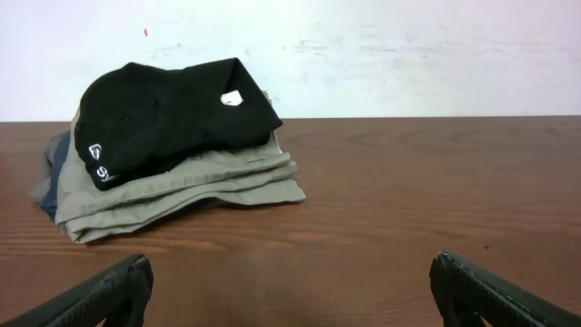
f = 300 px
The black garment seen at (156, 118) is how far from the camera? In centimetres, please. roughly 33.4 cm
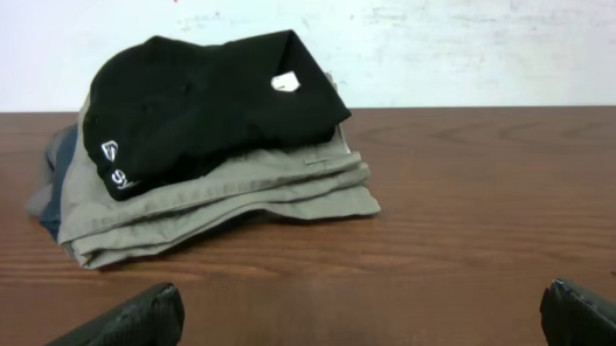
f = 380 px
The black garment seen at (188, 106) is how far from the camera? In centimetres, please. roughly 33.5 cm
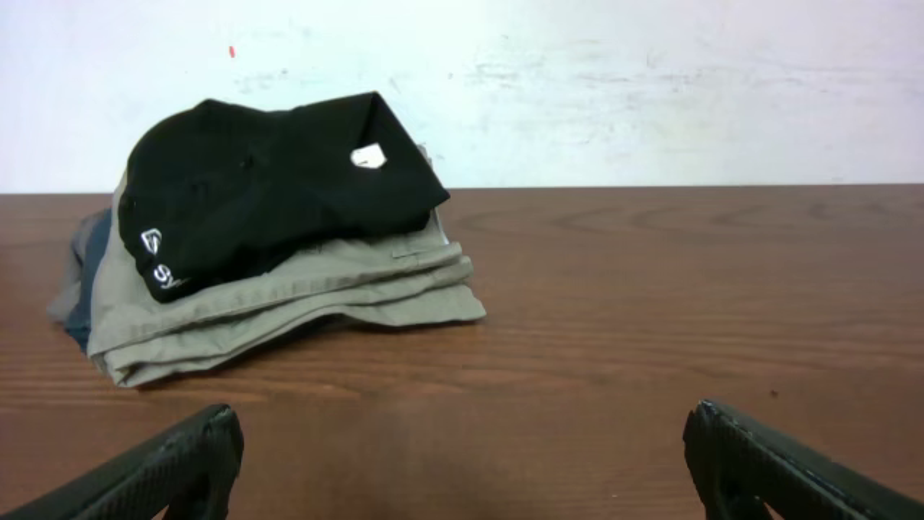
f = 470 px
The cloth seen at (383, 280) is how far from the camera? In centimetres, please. roughly 35.7 cm
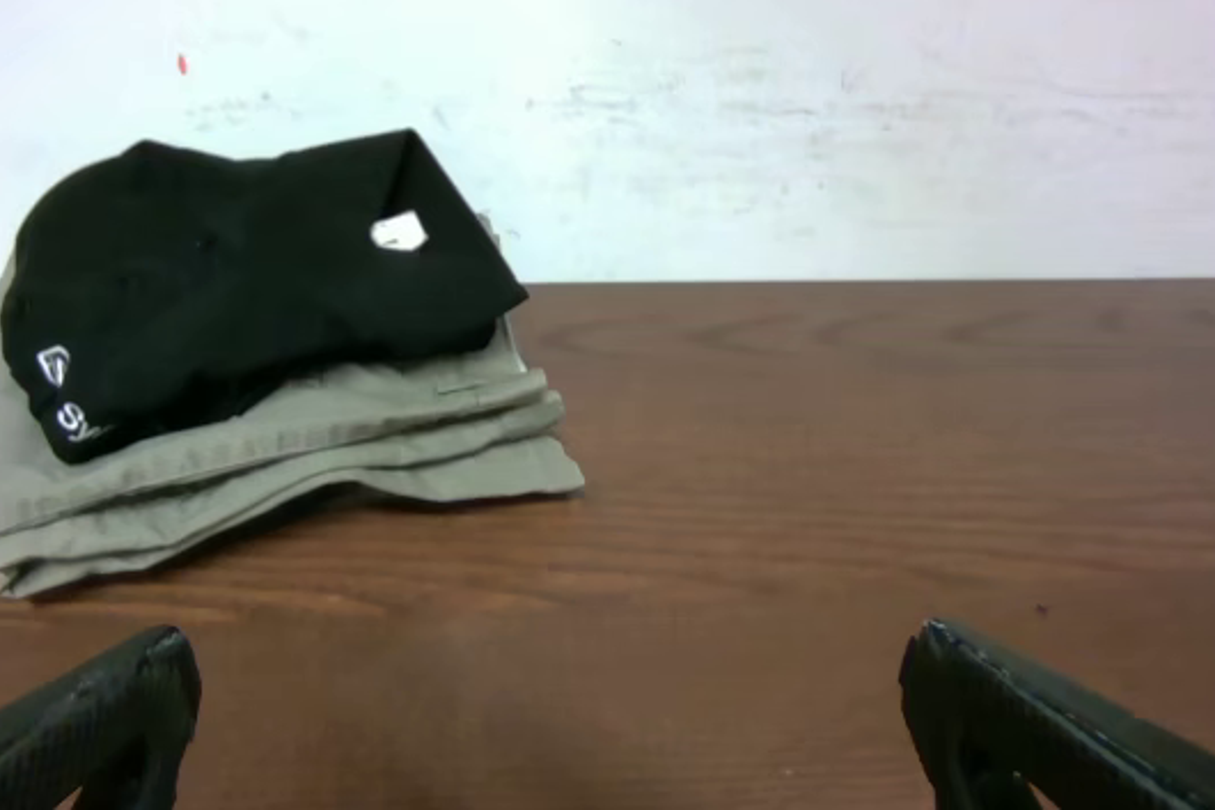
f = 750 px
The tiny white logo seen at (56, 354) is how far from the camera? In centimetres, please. roughly 31.1 cm
